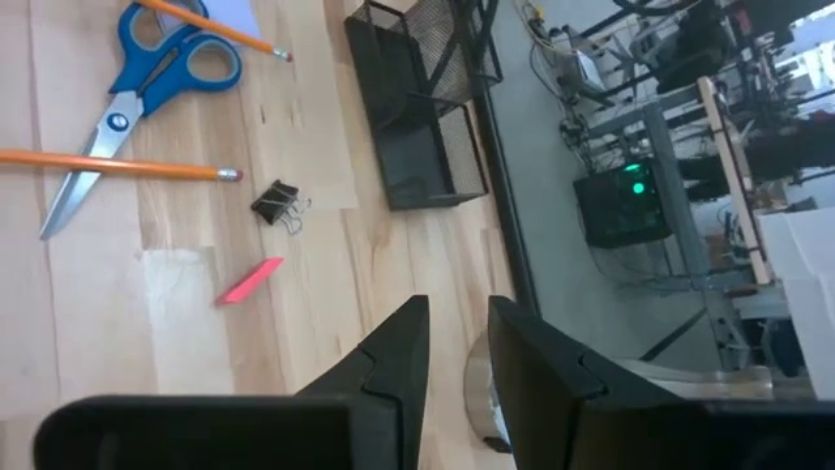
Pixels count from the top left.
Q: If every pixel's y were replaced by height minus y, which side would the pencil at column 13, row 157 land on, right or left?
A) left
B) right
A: A)
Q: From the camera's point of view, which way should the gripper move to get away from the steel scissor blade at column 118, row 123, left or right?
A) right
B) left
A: A)
